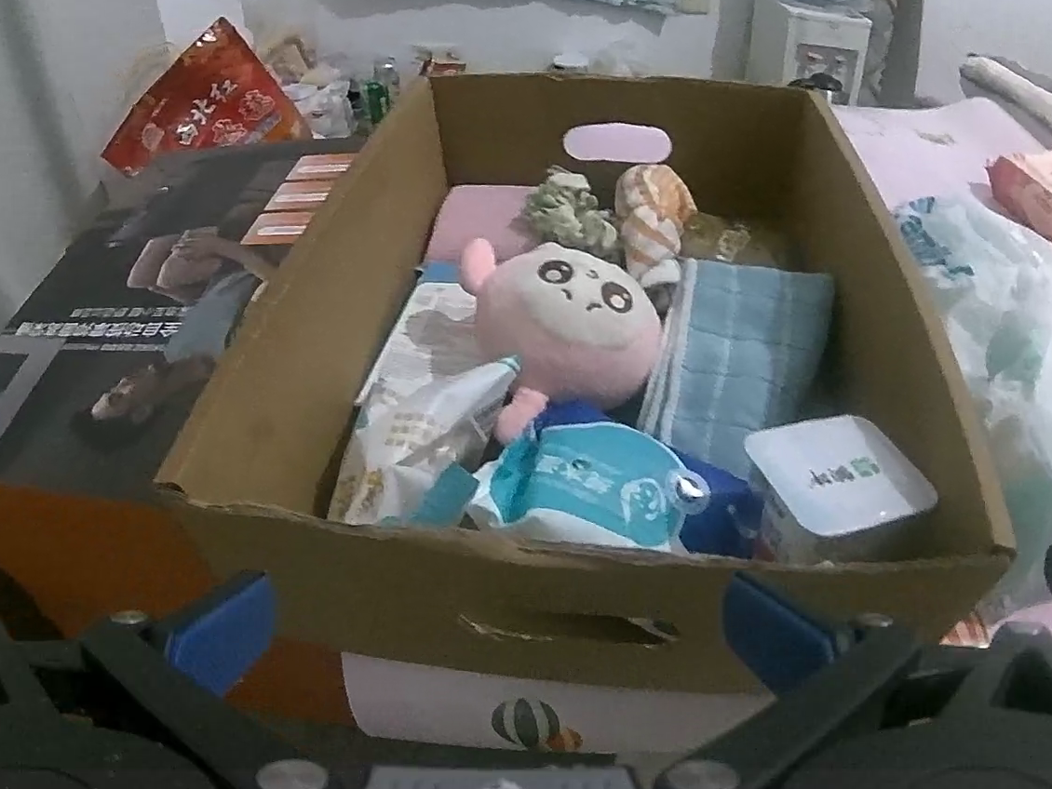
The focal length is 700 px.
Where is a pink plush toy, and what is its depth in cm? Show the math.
Location: (573, 325)
Edges: (478, 344), (652, 304)
Size in pixels = √((652 - 478)² + (344 - 304)²) = 179 px
Actual size ≈ 9.1 cm
Depth = focal length × actual size / size in pixels = 700 × 9.1 / 179 = 35.6 cm
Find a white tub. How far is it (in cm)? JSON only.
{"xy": [838, 483], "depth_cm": 25.2}
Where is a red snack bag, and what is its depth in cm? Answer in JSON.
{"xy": [205, 101], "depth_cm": 131.4}
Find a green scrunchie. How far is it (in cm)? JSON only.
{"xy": [568, 208], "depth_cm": 43.0}
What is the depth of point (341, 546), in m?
0.219
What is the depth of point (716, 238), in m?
0.443
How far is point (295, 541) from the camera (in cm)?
22.2
